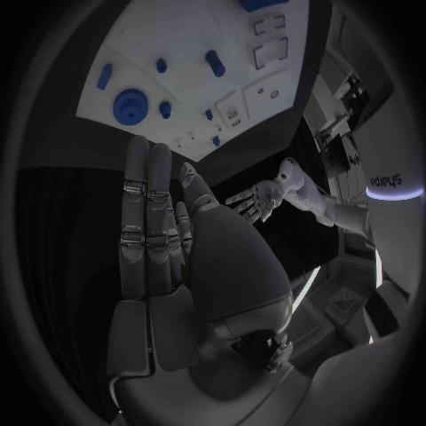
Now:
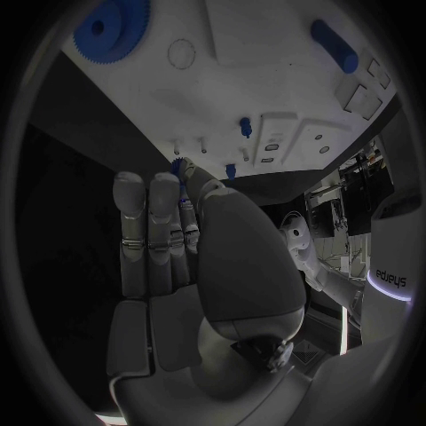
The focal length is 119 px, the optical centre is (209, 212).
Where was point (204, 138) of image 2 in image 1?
[191, 131]
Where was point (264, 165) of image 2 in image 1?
[236, 127]
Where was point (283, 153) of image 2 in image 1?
[245, 113]
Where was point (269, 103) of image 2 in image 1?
[214, 96]
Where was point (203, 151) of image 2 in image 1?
[193, 138]
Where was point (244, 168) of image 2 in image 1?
[224, 135]
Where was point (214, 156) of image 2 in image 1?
[201, 137]
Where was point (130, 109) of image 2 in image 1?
[149, 136]
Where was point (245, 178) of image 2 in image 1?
[232, 141]
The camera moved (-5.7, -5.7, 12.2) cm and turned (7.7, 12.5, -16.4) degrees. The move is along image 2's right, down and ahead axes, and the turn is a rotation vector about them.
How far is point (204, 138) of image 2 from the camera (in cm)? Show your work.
Match in image 1: (191, 131)
Lens distortion: too large to triangulate
Estimated depth ~ 16.2 cm
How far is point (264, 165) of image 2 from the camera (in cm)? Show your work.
Match in image 1: (236, 127)
Lens distortion: too large to triangulate
Estimated depth ~ 22.5 cm
